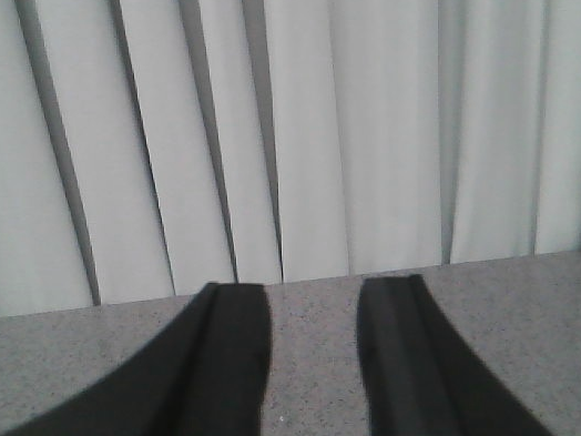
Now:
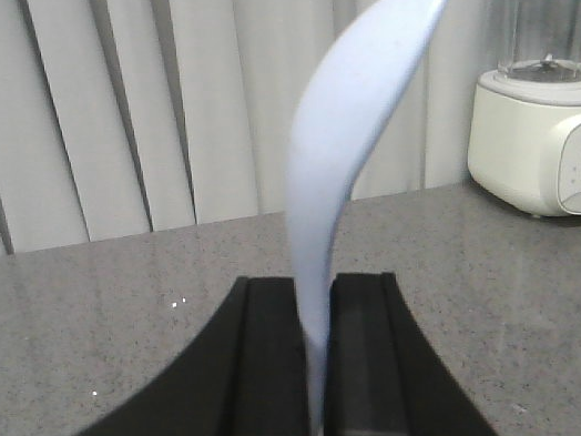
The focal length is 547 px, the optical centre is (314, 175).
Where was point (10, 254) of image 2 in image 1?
[97, 305]
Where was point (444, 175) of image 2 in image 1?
[558, 240]
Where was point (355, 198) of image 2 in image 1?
[455, 261]
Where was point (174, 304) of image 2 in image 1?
hidden
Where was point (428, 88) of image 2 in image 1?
[542, 143]
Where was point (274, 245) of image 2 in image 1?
hidden
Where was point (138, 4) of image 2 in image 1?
[237, 56]
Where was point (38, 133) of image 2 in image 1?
[132, 184]
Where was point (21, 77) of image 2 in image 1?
[119, 128]
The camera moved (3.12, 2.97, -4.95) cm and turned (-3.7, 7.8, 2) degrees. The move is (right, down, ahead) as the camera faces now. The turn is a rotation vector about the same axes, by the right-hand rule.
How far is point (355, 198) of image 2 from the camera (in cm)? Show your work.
Same point in image 1: (455, 261)
Lens distortion: small
Corrected for the turn = (455, 261) rotated by (3.7, -7.8, -2) degrees = (379, 220)
Disparity in x = 379 − 355 = 24 px
Pixels from centre = 379 − 314 = 65 px
Depth = (focal length × move right − pixels from centre × move ahead) ÷ disparity = (547 × 3.12 − 65 × (-4.95)) ÷ 24 = (1706.64 − (-321.75)) ÷ 24 = 2028.39 ÷ 24 = 84.5 cm
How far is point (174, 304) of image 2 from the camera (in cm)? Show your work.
Same point in image 1: hidden, so can't triangulate
Depth by eye ≈ 62.2 cm
